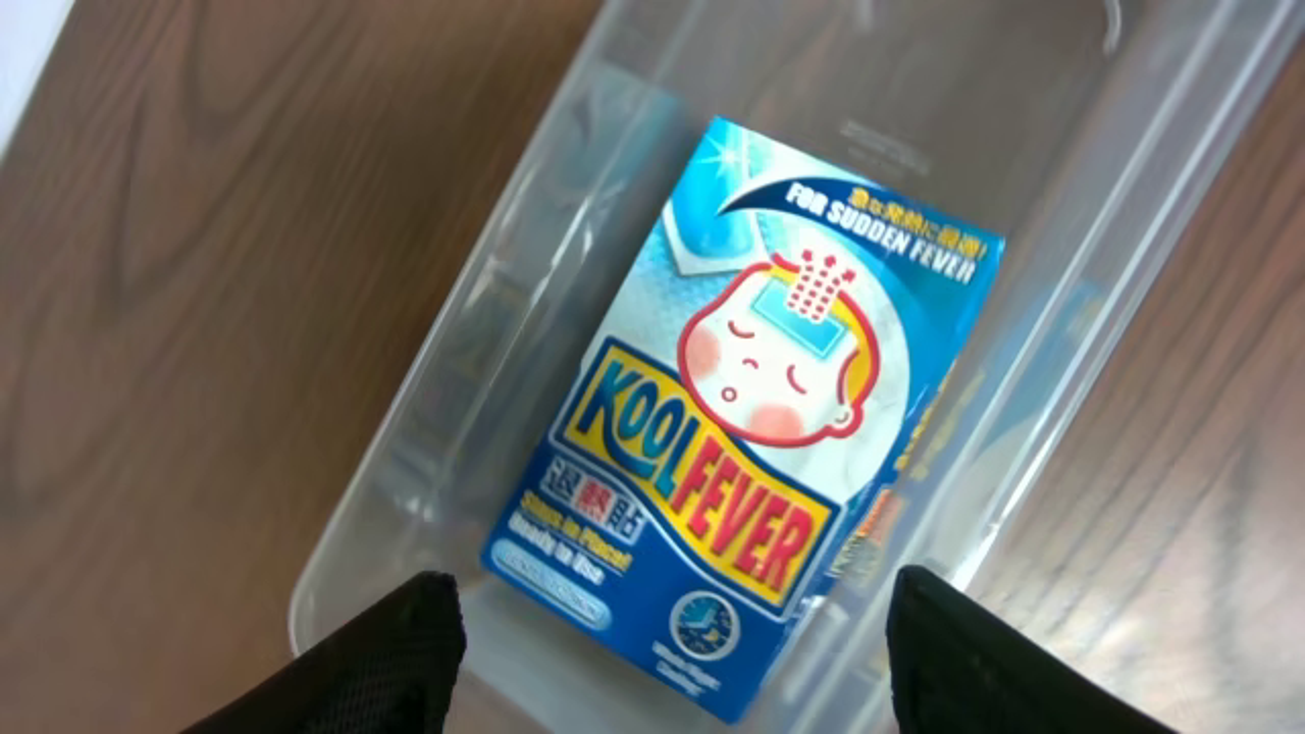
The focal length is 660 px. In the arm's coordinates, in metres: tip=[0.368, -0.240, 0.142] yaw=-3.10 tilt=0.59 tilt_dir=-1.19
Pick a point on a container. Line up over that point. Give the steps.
Container: pixel (1045, 115)
Spot straight below the gripper: (733, 513)
Gap right in the image ≈ 0.104 m
Gap up in the image ≈ 0.134 m
Image right, in the arm's axes = (cos(yaw), sin(yaw)) = (cos(-3.10), sin(-3.10)) = (-0.999, -0.042)
Image up, in the arm's axes = (-sin(yaw), cos(yaw)) = (0.042, -0.999)
Move = gap right × image right + gap up × image up = 0.104 × (-0.999, -0.042) + 0.134 × (0.042, -0.999) = (-0.098, -0.138) m
Goal = tip + move = (0.368, -0.240) + (-0.098, -0.138) = (0.270, -0.378) m
Length of the move = √((-0.098)² + (-0.138)²) = 0.169 m
Lined up already (within 0.02 m)? 0.169 ≥ 0.02, so no
